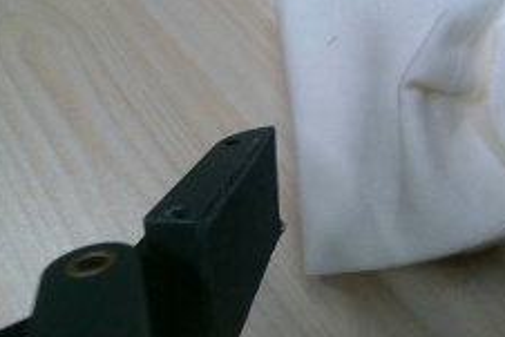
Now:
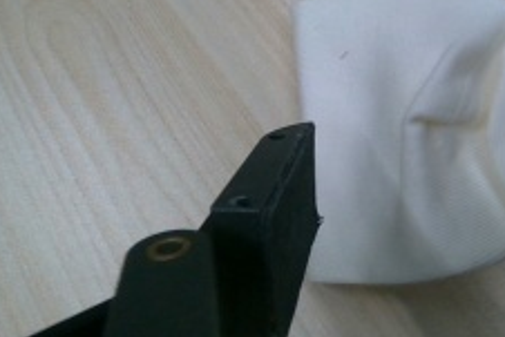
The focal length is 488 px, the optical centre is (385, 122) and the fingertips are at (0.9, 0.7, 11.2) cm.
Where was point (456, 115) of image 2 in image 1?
[453, 84]
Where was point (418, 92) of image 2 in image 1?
[412, 60]
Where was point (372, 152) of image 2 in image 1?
[366, 131]
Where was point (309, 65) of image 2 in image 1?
[295, 54]
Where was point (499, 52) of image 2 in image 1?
[492, 24]
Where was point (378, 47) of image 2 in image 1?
[366, 28]
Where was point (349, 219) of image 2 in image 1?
[348, 201]
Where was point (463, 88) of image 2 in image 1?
[459, 57]
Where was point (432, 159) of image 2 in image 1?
[432, 127]
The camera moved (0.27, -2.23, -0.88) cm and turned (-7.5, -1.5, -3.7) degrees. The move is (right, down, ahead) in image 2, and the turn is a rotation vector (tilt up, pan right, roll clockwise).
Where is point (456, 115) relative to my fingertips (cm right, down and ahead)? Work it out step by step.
Same point in image 1: (453, 84)
Lens distortion: small
Corrected for the turn = (453, 84) rotated by (7.5, 1.5, 3.7) degrees = (472, 23)
Shift in y = 23 - 115 = -92 px
Pixels from centre = 23 - 122 = -99 px
Depth = (focal length × move down - pixels from centre × move ahead) / shift = (488 × (-2.23) - (-99) × (-0.88)) / (-92) = (-1088.24 - 87.12) / (-92) = -1175.36 / (-92) = 12.8 cm
Right of the camera = (x - centre x) × depth / focal length = (456 - 385) × 12.8 / 488 = 1.9 cm
Down from the camera = (y - centre y) × depth / focal length = (115 - 122) × 12.8 / 488 = -0.2 cm
Offset = (right, down, depth) - fingertips = (1.9, -0.2, 12.8) - (0.9, 0.7, 11.2) = (1.0, -0.9, 1.6) cm
Would closing now pinch that exact spot? no
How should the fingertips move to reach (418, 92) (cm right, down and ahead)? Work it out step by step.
Same point in image 1: (412, 60)
Lens distortion: small
Corrected for the turn = (412, 60) rotated by (7.5, 1.5, 3.7) degrees = (432, -4)
Shift in y = -4 - 92 = -96 px
Pixels from centre = -4 - 122 = -126 px
Depth = (focal length × move down - pixels from centre × move ahead) / shift = (488 × (-2.23) - (-126) × (-0.88)) / (-96) = (-1088.24 - 110.88) / (-96) = -1199.12 / (-96) = 12.5 cm
Right of the camera = (x - centre x) × depth / focal length = (418 - 385) × 12.5 / 488 = 0.8 cm
Down from the camera = (y - centre y) × depth / focal length = (92 - 122) × 12.5 / 488 = -0.8 cm
Offset = (right, down, depth) - fingertips = (0.8, -0.8, 12.5) - (0.9, 0.7, 11.2) = (-0.1, -1.5, 1.3) cm
Would closing now pinch that exact spot? no
